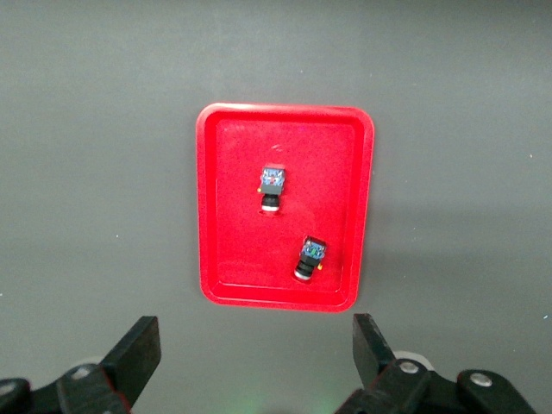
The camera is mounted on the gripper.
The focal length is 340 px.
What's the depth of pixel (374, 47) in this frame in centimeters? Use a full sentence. Measured from the camera, pixel (374, 47) is 48.2 cm away.
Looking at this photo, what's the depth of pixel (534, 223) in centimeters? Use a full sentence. Along the camera's viewing axis, pixel (534, 223) is 52.5 cm out.
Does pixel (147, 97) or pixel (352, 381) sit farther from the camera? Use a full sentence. In this photo, of pixel (147, 97) and pixel (352, 381), the more distant one is pixel (352, 381).
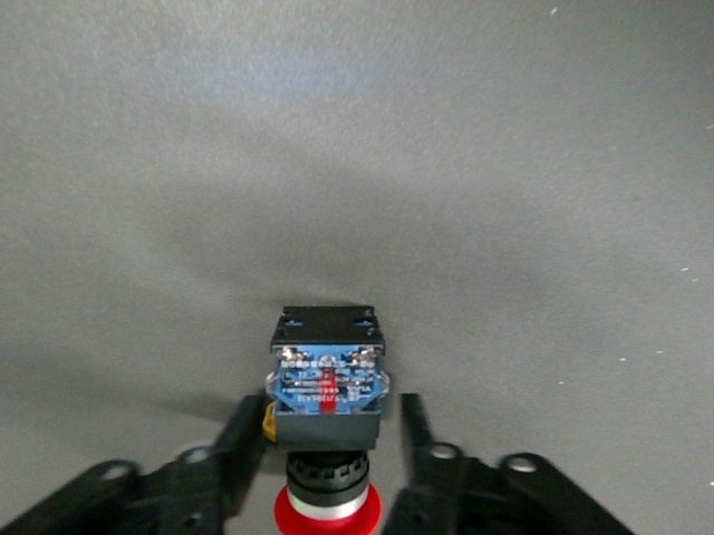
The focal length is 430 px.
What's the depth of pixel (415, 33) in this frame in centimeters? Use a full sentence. Measured from the camera, pixel (415, 33) is 12.3 cm away.
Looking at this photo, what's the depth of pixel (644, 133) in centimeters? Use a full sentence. Along the camera's viewing axis, pixel (644, 133) is 13.5 cm out.
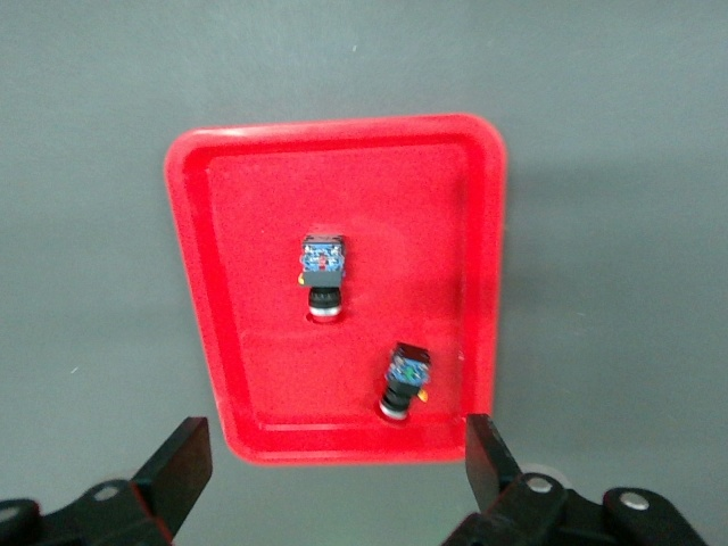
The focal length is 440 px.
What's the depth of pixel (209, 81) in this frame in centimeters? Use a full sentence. Measured from the camera, pixel (209, 81) is 34.7 cm away.
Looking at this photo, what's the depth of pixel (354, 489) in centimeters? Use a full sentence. Along the camera's viewing axis, pixel (354, 489) is 50.0 cm out.
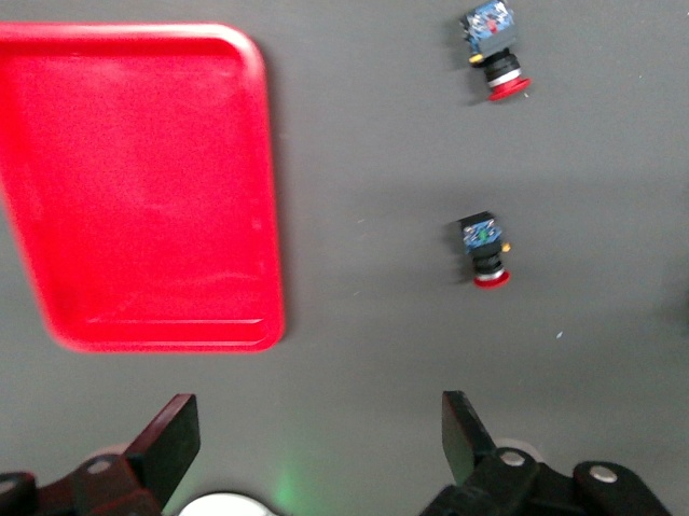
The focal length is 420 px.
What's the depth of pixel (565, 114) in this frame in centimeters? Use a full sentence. Measured from the camera, pixel (565, 114) is 40.1 cm away.
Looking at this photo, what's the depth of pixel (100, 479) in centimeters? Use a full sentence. Along the camera's viewing axis, pixel (100, 479) is 9.9 cm out.
